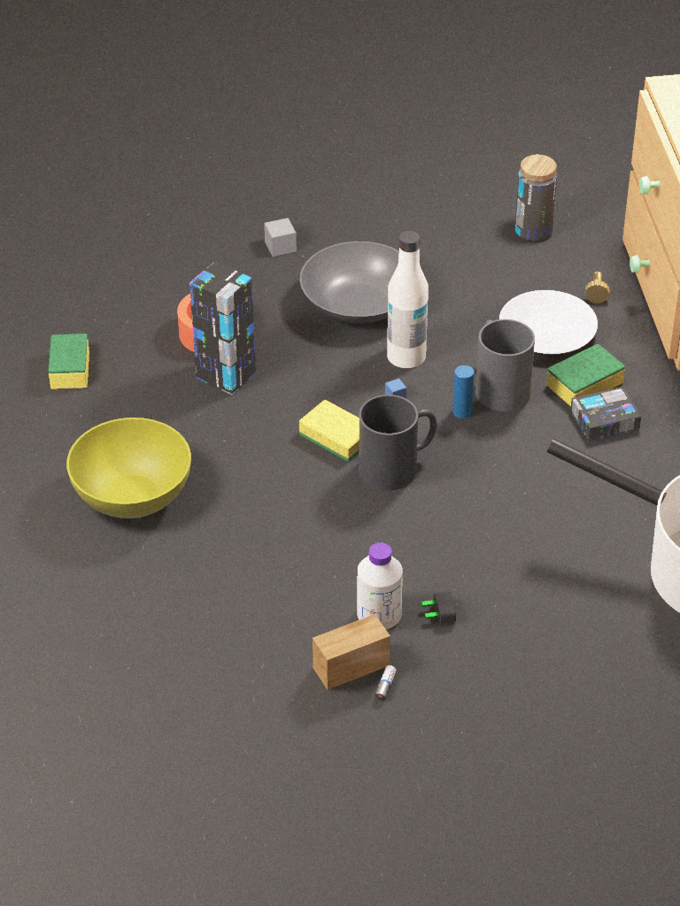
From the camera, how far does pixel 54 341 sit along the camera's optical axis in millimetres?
3188

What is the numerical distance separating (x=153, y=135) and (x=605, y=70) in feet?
2.737

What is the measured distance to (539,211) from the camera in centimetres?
337.2

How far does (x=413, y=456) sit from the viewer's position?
2.983 meters

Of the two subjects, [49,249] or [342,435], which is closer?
[342,435]

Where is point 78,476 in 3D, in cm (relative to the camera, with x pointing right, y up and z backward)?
(-37.5, -3.4, -297.7)

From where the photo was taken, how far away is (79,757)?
2658 mm

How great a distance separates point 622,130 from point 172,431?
1.120 m

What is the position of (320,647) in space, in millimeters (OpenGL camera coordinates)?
(-26, -254, -2711)

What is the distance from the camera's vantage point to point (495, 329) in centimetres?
311.5

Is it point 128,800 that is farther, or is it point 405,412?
point 405,412

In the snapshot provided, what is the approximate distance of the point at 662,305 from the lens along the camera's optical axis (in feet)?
10.487

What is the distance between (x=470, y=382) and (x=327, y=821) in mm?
770

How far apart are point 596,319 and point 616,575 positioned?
1.713ft

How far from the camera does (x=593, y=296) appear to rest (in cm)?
329.9

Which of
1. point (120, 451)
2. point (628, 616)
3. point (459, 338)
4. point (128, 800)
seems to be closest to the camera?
point (128, 800)

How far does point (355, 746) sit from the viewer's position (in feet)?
8.758

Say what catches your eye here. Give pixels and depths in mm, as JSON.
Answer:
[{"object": "sponge", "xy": [585, 373], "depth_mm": 3132}, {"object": "plate", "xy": [553, 319], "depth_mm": 3272}]
